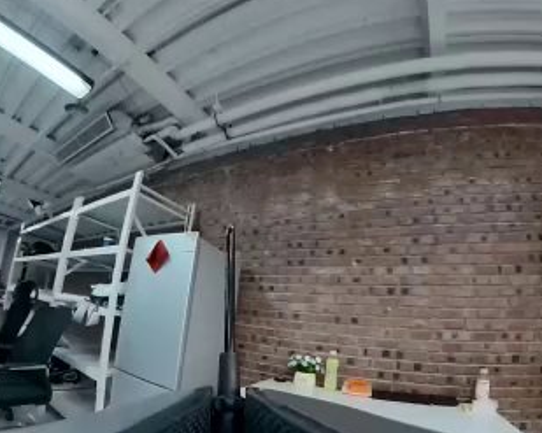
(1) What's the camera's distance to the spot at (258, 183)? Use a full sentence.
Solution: From the look of it, the spot at (258, 183) is 2.12 m from the camera.
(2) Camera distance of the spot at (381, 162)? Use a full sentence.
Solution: Along the camera's viewing axis, the spot at (381, 162) is 1.76 m out.
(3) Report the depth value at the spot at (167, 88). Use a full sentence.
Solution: From the viewpoint of this photo, the spot at (167, 88) is 2.01 m away.
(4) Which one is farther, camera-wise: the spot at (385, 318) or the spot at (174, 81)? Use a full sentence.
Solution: Measured from the camera, the farther of the spot at (385, 318) and the spot at (174, 81) is the spot at (174, 81).
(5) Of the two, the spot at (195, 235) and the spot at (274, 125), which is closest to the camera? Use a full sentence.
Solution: Checking the spot at (195, 235) against the spot at (274, 125), the one with less depth is the spot at (195, 235).
